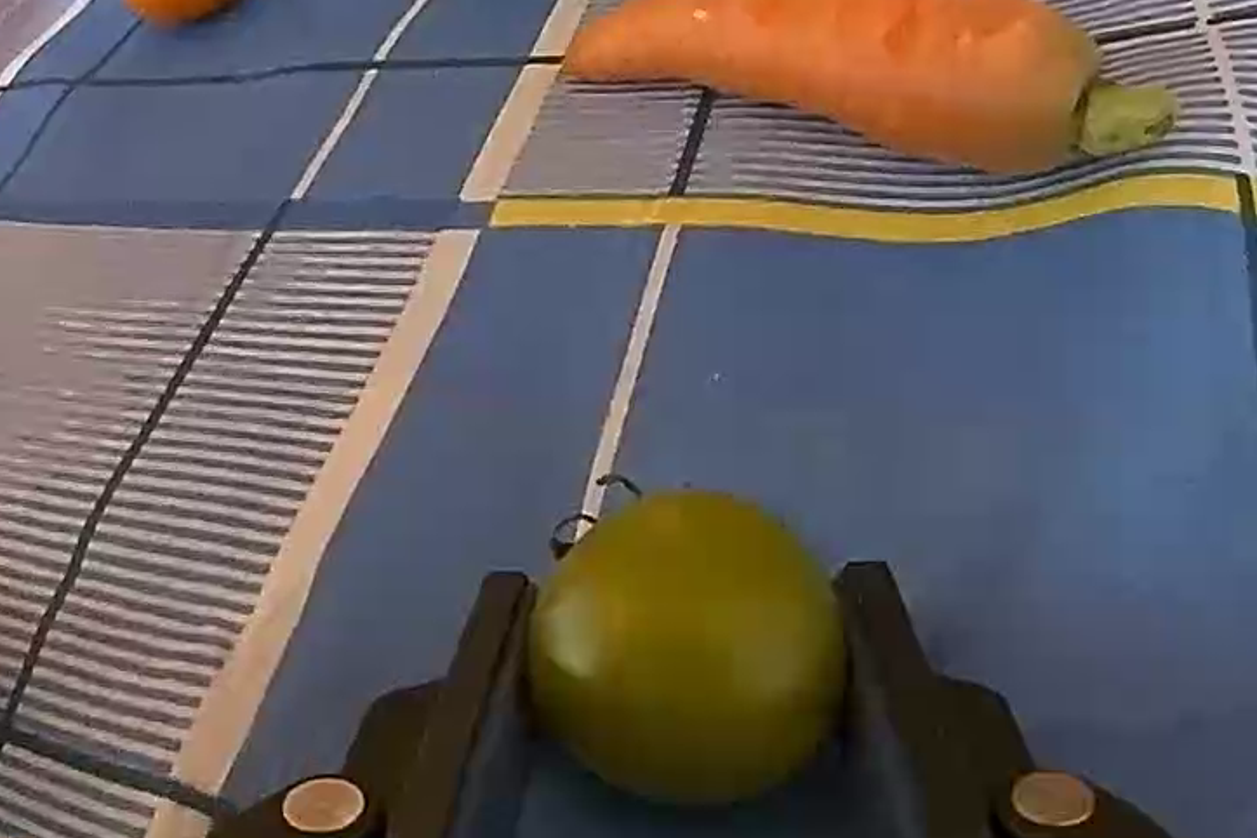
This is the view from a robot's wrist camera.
Question: Horizontally in the photo, is the path from the green fruit at pixel (689, 659) to the carrot to the right or to the left?
Answer: Right

Question: Is the green fruit at pixel (689, 659) over 2 cm wide?
Answer: Yes

Question: On the screen, to get to the carrot, which vertical direction does the green fruit at pixel (689, 659) need to take?
Answer: Up

Question: Which is it for the green fruit at pixel (689, 659) to reach the carrot: farther from the camera, or closer to it?
Answer: Farther

